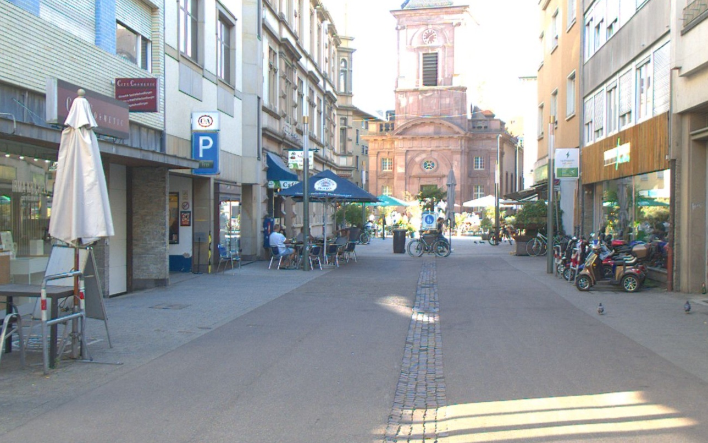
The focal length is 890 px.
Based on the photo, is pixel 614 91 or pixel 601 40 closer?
pixel 614 91

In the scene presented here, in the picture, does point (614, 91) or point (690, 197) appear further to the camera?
point (614, 91)

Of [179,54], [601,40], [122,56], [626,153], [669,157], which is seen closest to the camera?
[122,56]

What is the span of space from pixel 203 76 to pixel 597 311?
493 inches

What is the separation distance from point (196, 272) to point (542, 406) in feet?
59.0

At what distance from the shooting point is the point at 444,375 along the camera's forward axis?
9.40 metres

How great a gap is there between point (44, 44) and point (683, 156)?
1322 cm

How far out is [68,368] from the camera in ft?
30.4

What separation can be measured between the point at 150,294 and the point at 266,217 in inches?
553

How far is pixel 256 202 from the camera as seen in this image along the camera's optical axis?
30900 millimetres

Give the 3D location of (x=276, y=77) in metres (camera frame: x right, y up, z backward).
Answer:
(-3.05, 5.43, -35.16)

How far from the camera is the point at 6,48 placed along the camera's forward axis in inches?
489

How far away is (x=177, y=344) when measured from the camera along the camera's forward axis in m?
11.1

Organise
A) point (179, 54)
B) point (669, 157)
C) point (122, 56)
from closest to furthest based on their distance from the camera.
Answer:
point (122, 56)
point (669, 157)
point (179, 54)

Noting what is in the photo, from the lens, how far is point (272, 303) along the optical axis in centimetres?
1661

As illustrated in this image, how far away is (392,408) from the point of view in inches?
298

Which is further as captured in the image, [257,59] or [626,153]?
[257,59]

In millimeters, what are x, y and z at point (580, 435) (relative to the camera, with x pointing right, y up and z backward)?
(1677, -1511, -6570)

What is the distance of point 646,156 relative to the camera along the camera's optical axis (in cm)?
2178

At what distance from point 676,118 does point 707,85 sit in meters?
2.22

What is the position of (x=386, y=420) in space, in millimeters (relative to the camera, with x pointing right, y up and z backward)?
(257, -1530, -7135)

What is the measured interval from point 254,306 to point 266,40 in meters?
18.5

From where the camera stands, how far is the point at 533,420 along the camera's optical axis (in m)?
7.13
